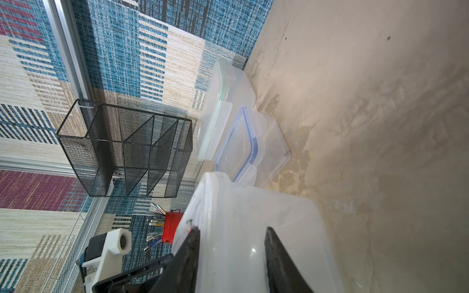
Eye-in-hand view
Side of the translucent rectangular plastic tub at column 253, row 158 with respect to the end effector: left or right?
For the translucent rectangular plastic tub at column 253, row 158, it's right.

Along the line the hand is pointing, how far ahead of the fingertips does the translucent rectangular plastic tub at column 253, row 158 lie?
Approx. 9.3 centimeters.

